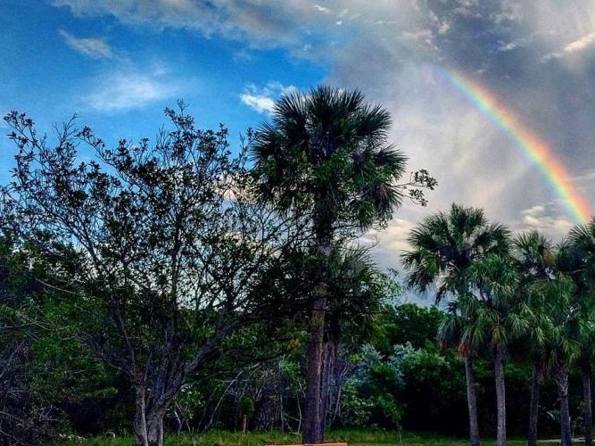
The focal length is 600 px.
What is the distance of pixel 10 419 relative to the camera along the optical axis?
1478 cm

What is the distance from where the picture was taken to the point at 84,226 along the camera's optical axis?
9756 mm

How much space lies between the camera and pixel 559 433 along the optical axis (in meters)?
31.8

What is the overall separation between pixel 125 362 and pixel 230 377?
3898 millimetres

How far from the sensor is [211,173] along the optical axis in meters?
10.2

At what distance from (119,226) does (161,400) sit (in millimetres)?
2958

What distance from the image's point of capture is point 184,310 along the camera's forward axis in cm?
1026

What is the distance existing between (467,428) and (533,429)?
30.5 feet

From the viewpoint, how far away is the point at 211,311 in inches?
407

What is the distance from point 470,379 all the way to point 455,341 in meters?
1.81

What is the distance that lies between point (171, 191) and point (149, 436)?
13.5 feet

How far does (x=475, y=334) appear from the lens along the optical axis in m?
20.5

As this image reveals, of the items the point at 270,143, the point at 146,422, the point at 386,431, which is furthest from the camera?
the point at 386,431

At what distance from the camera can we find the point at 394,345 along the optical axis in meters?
34.5

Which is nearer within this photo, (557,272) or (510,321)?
(510,321)

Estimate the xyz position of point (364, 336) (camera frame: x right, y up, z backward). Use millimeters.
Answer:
(1875, -3185, -16763)

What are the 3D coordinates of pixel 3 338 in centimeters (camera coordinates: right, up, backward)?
(-766, -301, -1568)

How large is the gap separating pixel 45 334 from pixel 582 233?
73.7 ft

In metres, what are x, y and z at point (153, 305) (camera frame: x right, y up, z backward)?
(-2.41, -1.39, -10.10)

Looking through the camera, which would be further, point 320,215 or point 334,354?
point 334,354

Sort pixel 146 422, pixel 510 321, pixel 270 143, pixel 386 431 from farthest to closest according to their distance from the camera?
pixel 386 431
pixel 510 321
pixel 270 143
pixel 146 422

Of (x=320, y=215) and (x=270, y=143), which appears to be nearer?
(x=320, y=215)

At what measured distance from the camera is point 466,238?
74.9 feet
